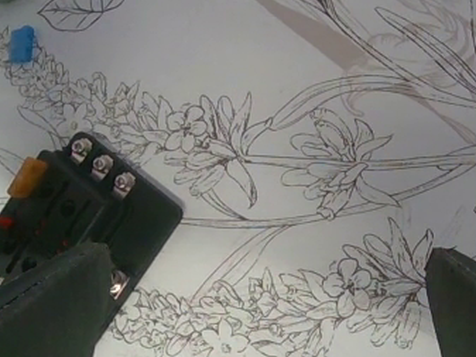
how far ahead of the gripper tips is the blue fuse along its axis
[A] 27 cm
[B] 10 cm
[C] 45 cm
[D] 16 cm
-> D
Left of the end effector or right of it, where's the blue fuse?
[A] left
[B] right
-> A
